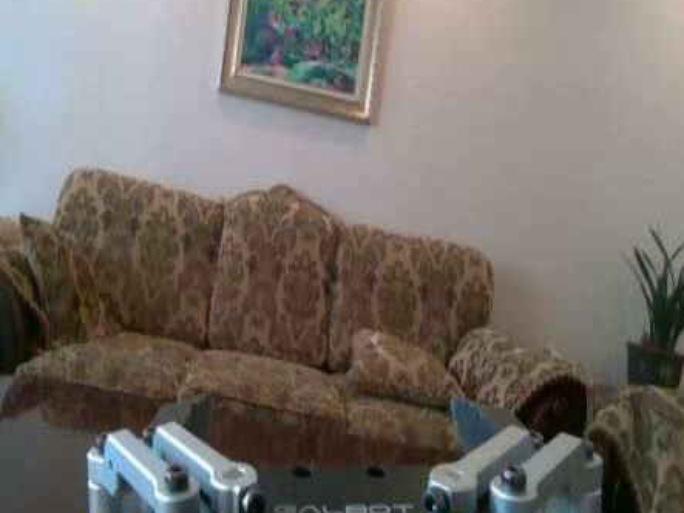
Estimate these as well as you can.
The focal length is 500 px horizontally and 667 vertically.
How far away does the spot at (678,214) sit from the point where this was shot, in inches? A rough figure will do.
roughly 114 in
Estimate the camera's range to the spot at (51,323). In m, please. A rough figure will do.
roughly 1.71 m
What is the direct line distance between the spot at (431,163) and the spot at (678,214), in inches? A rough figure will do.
roughly 55 in
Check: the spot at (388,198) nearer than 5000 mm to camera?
yes
